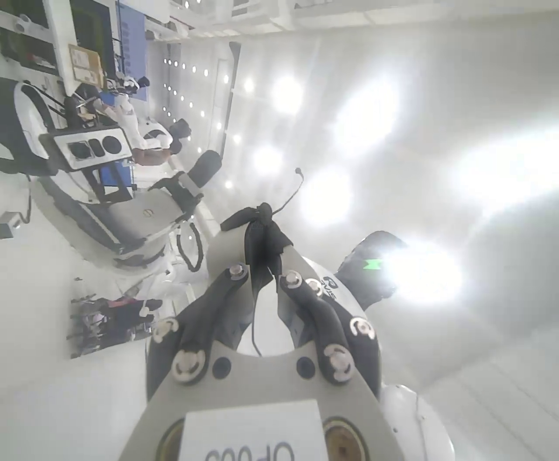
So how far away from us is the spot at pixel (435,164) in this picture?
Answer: The depth is 309.5 cm.
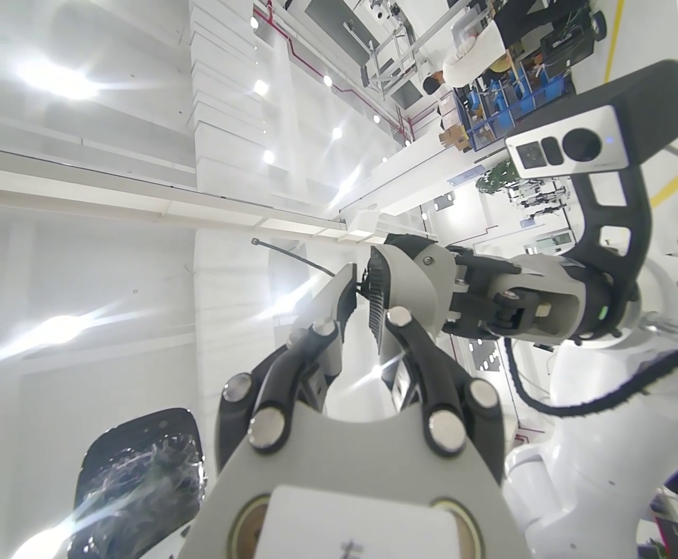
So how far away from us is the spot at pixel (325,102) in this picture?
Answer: The depth is 567.3 cm.
